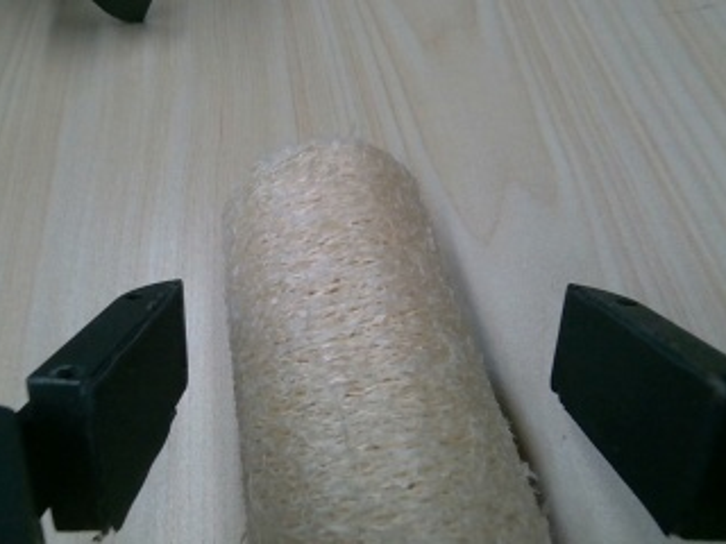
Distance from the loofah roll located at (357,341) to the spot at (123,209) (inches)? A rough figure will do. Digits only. 4
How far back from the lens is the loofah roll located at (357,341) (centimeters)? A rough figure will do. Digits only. 8
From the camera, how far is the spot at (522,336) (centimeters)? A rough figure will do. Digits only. 13
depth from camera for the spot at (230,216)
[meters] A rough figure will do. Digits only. 0.10
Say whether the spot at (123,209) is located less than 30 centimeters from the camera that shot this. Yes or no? yes
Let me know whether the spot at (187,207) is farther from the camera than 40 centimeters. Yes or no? no
